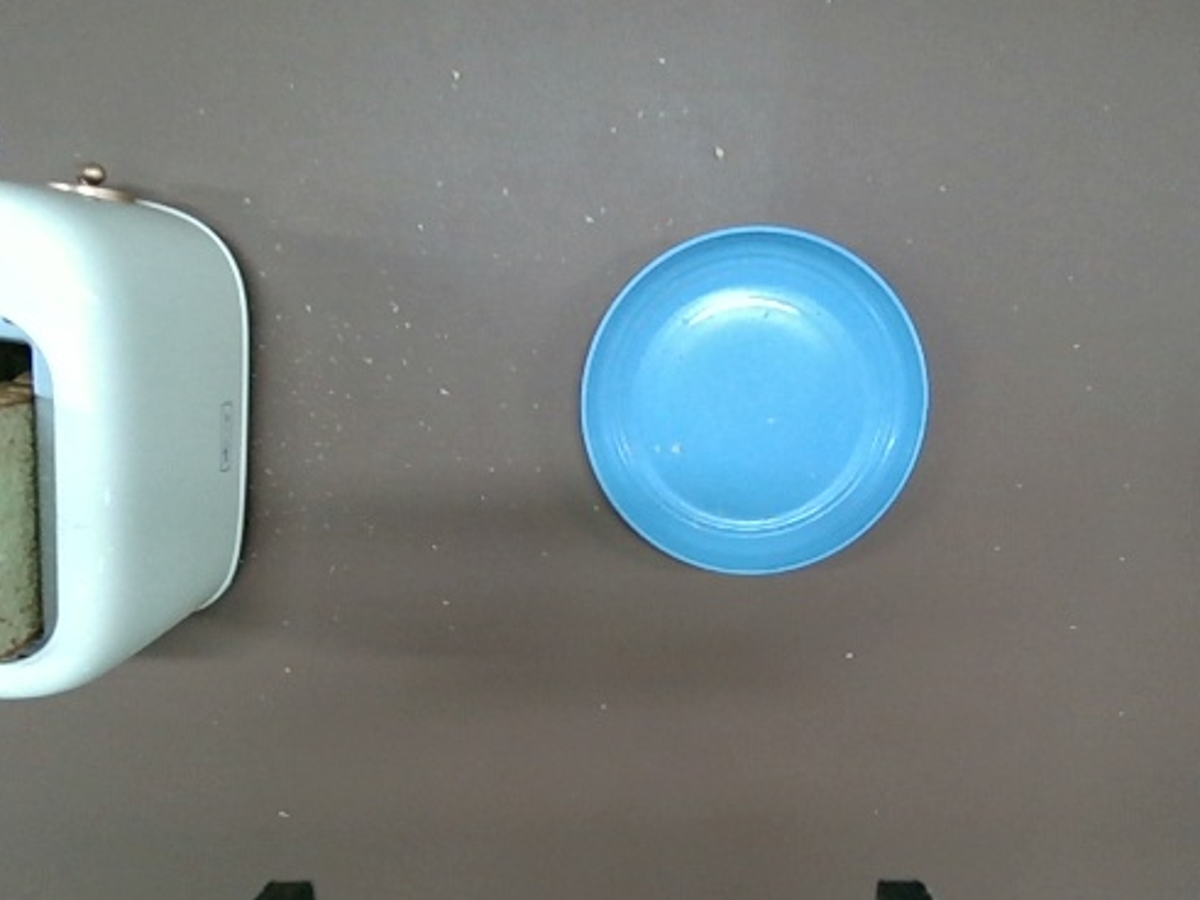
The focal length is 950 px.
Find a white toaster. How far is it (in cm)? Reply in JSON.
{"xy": [81, 284], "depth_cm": 38.1}
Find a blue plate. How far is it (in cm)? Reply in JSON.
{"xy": [756, 370], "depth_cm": 55.2}
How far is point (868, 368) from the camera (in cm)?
55.1
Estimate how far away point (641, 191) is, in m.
0.532
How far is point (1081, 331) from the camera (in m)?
0.566
